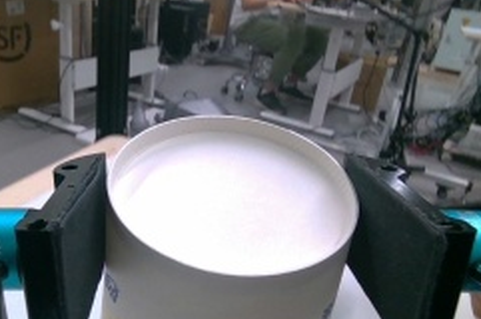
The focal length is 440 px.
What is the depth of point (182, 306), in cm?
7.6
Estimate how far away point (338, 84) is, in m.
2.727
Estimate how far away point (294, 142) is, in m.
0.103
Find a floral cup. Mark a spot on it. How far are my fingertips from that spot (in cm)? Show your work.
Where the fingertips would meet: at (222, 209), depth ≈ 11.4 cm
Floral cup: at (222, 272), depth ≈ 7.2 cm
Ahead = object depth - fingertip depth = 7.2 - 11.4 = -4.2 cm
Right of the fingertips ≈ -0.3 cm
Down from the fingertips ≈ 0.8 cm
Distance = √(ahead² + right² + down²) = √((-4.2)² + (-0.3)² + 0.8²) = 4.3 cm
